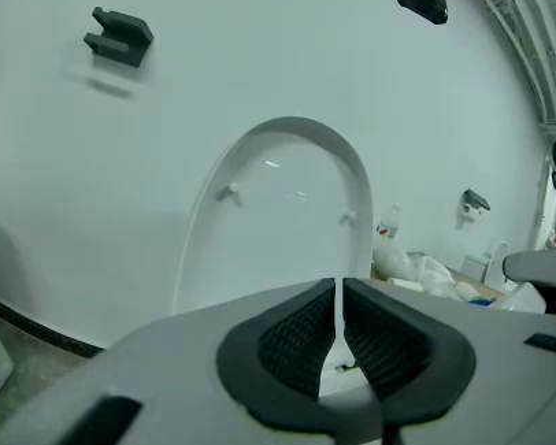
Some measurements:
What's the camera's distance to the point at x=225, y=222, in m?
Approx. 0.356 m
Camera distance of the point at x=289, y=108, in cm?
Approx. 56.3 cm
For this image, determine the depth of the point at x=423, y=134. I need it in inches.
Approx. 27.6 in
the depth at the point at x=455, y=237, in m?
Approx. 0.955 m
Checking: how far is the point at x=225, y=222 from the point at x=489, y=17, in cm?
Approx. 231.5 cm
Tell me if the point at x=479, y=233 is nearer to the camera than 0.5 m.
No
